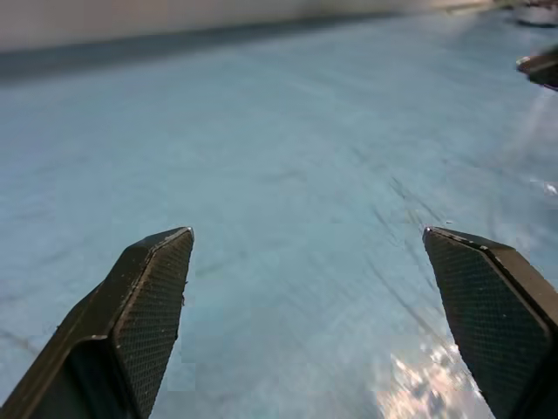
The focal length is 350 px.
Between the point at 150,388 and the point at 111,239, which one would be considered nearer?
the point at 150,388

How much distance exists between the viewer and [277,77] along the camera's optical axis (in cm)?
38.1

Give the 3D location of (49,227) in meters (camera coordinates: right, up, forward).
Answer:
(-0.120, -0.008, 0.179)

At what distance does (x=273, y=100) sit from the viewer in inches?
12.77

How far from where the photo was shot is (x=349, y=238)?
17.9cm

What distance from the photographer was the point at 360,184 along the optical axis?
8.58 inches

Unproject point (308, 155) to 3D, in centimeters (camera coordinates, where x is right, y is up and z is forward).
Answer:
(2.1, 4.0, 24.4)

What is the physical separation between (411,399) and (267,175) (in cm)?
14.6

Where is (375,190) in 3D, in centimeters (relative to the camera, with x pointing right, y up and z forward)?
(6.0, 1.3, 21.2)

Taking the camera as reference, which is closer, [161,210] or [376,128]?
[161,210]

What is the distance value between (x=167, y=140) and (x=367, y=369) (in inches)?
8.19

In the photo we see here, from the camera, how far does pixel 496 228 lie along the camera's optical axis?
0.19 metres

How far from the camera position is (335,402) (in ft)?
0.38

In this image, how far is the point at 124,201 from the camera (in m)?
0.20

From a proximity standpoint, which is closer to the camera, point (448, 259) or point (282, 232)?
point (448, 259)

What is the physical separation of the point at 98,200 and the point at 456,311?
0.19 m

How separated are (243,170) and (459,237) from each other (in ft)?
0.52

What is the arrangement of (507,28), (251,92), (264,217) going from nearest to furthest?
(264,217)
(251,92)
(507,28)

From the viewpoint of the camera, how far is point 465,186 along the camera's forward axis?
0.22 meters

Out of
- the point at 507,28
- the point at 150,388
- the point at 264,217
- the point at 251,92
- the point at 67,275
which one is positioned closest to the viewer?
the point at 150,388

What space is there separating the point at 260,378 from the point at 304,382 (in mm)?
16

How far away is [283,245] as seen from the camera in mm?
173

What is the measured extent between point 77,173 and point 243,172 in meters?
0.11
